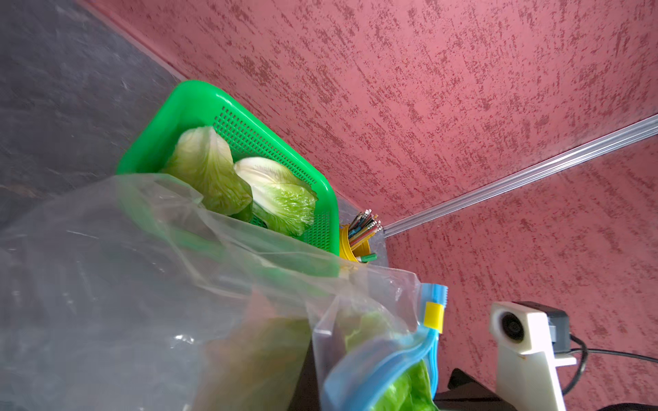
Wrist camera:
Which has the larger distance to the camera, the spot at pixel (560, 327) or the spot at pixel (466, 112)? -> spot at pixel (466, 112)
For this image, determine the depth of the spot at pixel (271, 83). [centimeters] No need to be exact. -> 51
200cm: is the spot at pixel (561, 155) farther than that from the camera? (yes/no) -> no
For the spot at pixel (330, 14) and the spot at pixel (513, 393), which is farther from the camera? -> spot at pixel (330, 14)
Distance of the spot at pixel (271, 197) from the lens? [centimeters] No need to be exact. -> 42
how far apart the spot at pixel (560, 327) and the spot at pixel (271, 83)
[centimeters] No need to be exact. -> 56
